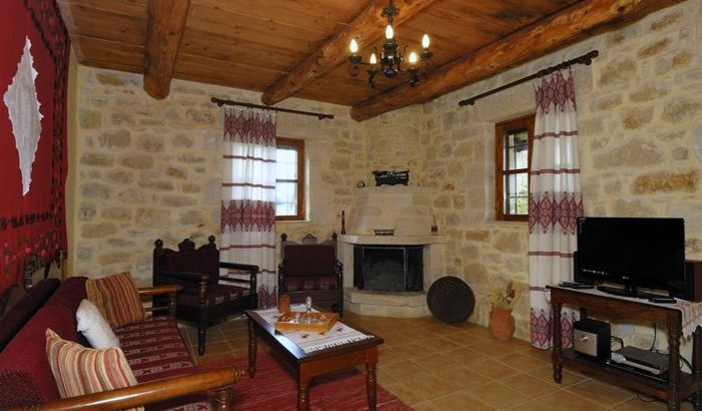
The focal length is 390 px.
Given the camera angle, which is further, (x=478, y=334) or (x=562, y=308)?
(x=478, y=334)

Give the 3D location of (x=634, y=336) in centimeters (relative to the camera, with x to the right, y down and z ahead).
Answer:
(221, 102, 301)

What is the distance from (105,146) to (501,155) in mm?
4206

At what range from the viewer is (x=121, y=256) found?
4.03 metres

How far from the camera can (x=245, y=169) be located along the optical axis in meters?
4.46

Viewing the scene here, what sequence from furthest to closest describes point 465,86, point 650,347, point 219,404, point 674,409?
1. point 465,86
2. point 650,347
3. point 674,409
4. point 219,404

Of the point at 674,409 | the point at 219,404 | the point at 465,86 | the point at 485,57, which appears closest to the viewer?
the point at 219,404

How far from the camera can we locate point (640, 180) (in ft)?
9.68

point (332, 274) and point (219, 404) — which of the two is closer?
point (219, 404)

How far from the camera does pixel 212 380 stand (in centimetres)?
148

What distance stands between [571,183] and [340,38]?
2303 mm

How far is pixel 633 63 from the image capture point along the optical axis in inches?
117

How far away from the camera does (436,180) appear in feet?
16.4

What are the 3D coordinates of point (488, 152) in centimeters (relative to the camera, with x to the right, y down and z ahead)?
(153, -59, 429)

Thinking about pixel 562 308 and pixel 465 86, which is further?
pixel 465 86

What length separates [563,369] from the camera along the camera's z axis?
122 inches

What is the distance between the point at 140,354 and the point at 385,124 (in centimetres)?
400

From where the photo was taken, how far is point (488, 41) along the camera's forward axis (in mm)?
3432

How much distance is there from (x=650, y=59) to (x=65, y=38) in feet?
14.8

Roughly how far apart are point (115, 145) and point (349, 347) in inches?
132

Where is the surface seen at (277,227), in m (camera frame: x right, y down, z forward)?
(-0.93, 0.27, 4.87)

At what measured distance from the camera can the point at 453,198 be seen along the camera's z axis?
15.5ft

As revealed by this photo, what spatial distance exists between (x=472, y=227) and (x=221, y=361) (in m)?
2.95
